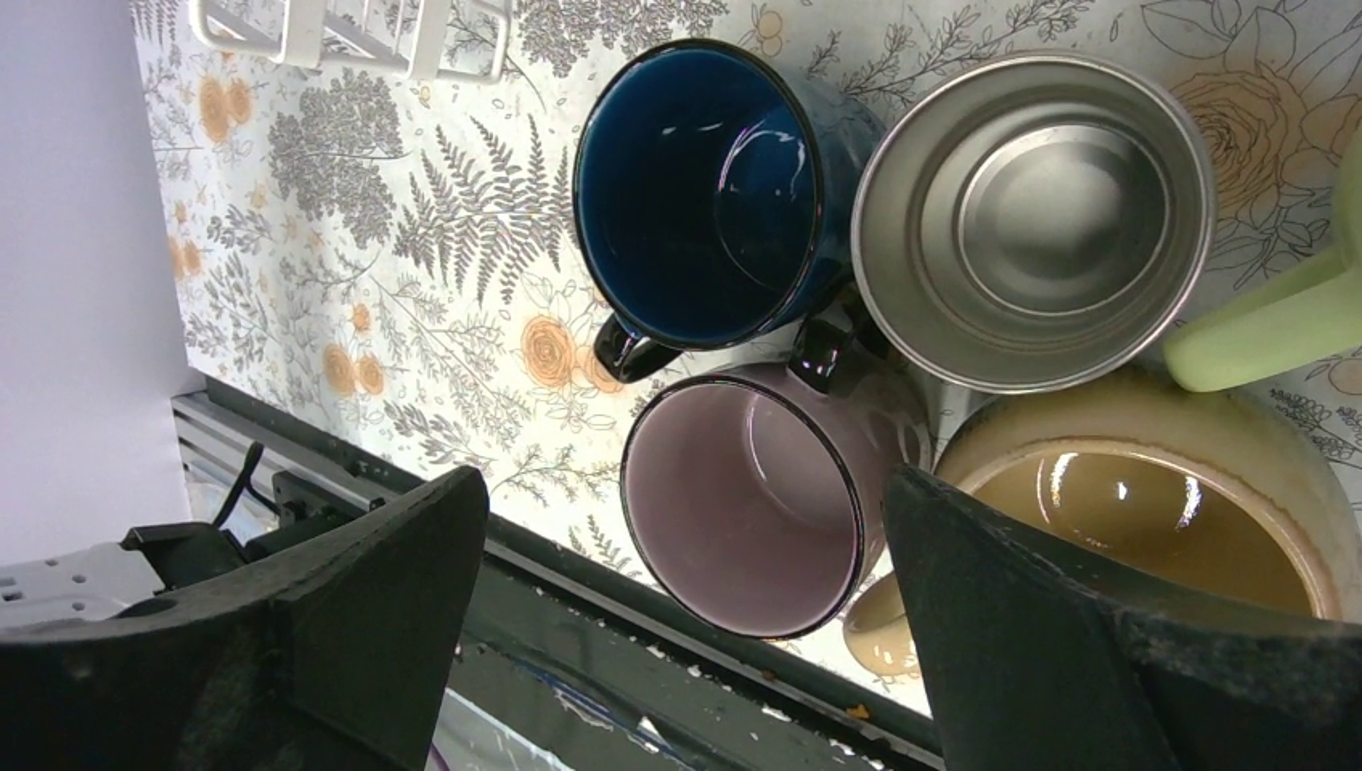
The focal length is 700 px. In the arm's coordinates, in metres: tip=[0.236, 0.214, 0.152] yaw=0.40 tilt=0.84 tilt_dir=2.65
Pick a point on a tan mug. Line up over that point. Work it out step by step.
Tan mug: pixel (1208, 514)
Spot straight below the gripper: (820, 405)
Offset right in the image ≈ 0.099 m
Offset up in the image ≈ -0.032 m
Image right, in the arm's axes = (cos(yaw), sin(yaw)) = (cos(0.40), sin(0.40)) = (0.921, 0.389)
Image up, in the arm's axes = (-sin(yaw), cos(yaw)) = (-0.389, 0.921)
Move = offset right * image right + offset up * image up = 0.099 * (0.921, 0.389) + (-0.032) * (-0.389, 0.921) = (0.104, 0.009) m
Goal = tip + move = (0.236, 0.214) + (0.104, 0.009) = (0.340, 0.223) m
Distance to move = sqrt(0.104^2 + 0.009^2) = 0.104 m
Lined up to begin with (within 0.02 m)? 0.104 >= 0.02, so no
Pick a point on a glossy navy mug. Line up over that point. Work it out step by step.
Glossy navy mug: pixel (725, 148)
Spot straight below the gripper: (820, 405)
Offset right in the image ≈ -0.072 m
Offset up in the image ≈ 0.079 m
Image right, in the arm's axes = (cos(yaw), sin(yaw)) = (cos(0.40), sin(0.40)) = (0.921, 0.389)
Image up, in the arm's axes = (-sin(yaw), cos(yaw)) = (-0.389, 0.921)
Move = offset right * image right + offset up * image up = -0.072 * (0.921, 0.389) + 0.079 * (-0.389, 0.921) = (-0.097, 0.045) m
Goal = tip + move = (0.236, 0.214) + (-0.097, 0.045) = (0.139, 0.259) m
Distance to move = sqrt((-0.097)^2 + 0.045^2) = 0.107 m
Lined up to begin with (within 0.02 m)? 0.107 >= 0.02, so no
